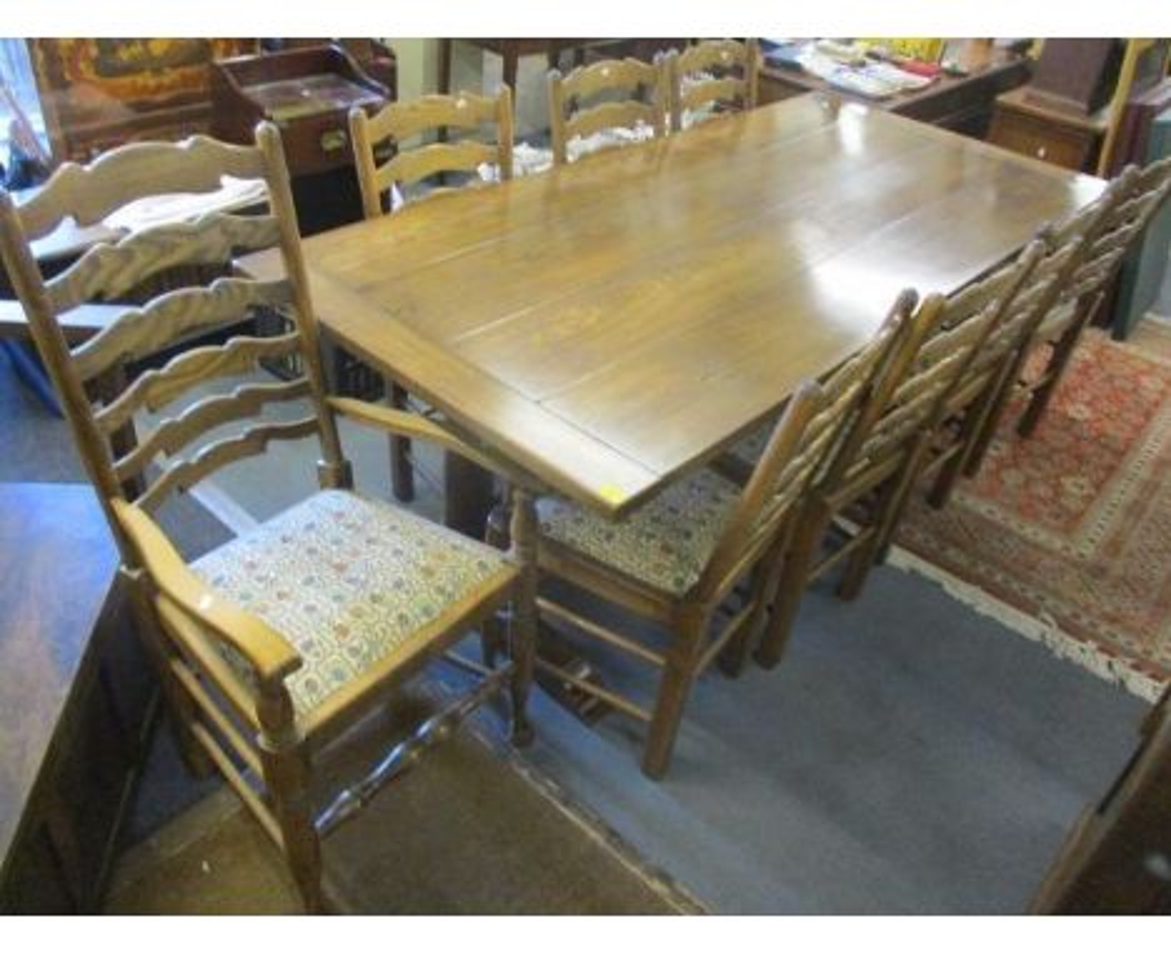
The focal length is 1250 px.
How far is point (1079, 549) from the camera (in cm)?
302.8
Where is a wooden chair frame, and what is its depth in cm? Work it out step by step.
Pixel: (724, 566)
Edge pixels: (604, 701), (904, 301)
Size in pixels = sqrt((904 - 604)^2 + (701 - 301)^2) = 500 px
True size: about 85.3 cm
Distance from the camera = focal length * true size / size in pixels = 1250 * 85.3 / 500 = 213.2 cm
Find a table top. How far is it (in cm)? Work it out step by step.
Pixel: (669, 284)
Edge pixels: (354, 351), (1089, 178)
Size in pixels = sqrt((1089 - 354)^2 + (351 - 178)^2) = 755 px
True size: about 142.6 cm
Distance from the camera = focal length * true size / size in pixels = 1250 * 142.6 / 755 = 236.1 cm
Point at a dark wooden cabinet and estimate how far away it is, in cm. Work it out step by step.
Pixel: (919, 103)
Edge pixels: (761, 91), (1024, 81)
Size in pixels = sqrt((1024 - 761)^2 + (91 - 81)^2) = 263 px
True size: about 87.6 cm
Distance from the camera = focal length * true size / size in pixels = 1250 * 87.6 / 263 = 416.3 cm
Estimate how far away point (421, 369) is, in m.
2.064
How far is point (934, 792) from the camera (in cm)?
242.8
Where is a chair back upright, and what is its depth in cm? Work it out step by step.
Pixel: (801, 454)
Edge pixels: (704, 594), (912, 294)
Size in pixels = sqrt((912 - 704)^2 + (594 - 294)^2) = 365 px
True size: about 57.8 cm
Distance from the camera = focal length * true size / size in pixels = 1250 * 57.8 / 365 = 197.9 cm
